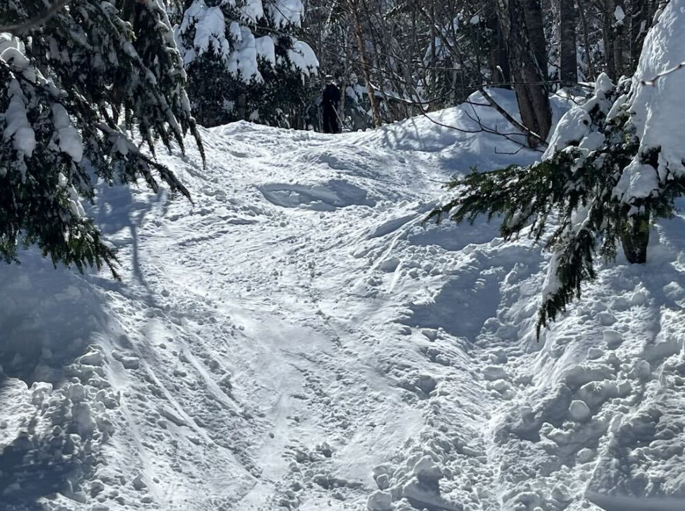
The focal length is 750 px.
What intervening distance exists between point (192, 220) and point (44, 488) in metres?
5.76

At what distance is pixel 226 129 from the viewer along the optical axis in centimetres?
1475

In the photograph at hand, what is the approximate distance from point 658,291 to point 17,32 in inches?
202

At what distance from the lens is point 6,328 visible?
6.02 meters

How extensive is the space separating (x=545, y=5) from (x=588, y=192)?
18.4m

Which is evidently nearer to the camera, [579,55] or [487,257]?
[487,257]

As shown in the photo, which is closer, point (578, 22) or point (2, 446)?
point (2, 446)

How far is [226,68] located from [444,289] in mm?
13964

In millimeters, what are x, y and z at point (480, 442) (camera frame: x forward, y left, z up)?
(5065, -936, -1267)

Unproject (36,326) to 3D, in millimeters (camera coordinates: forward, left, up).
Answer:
(5933, 2416, -560)

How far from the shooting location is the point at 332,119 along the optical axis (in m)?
17.8

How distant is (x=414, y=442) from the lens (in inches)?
196

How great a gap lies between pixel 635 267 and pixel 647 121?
2670 mm

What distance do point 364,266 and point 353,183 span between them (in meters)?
3.10

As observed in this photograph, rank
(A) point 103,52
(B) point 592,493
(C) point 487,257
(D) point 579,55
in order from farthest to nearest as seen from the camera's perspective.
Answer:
(D) point 579,55
(C) point 487,257
(A) point 103,52
(B) point 592,493

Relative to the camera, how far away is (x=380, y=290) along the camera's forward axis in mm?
7355

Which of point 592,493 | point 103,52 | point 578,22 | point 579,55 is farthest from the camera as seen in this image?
point 579,55

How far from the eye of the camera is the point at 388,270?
7.72 meters

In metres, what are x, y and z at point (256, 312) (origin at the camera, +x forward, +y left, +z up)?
(7.18, 0.83, -0.54)

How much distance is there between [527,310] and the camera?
21.5ft

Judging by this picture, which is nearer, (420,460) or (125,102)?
(420,460)

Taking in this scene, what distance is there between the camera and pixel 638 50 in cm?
613

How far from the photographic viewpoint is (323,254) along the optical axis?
28.2ft
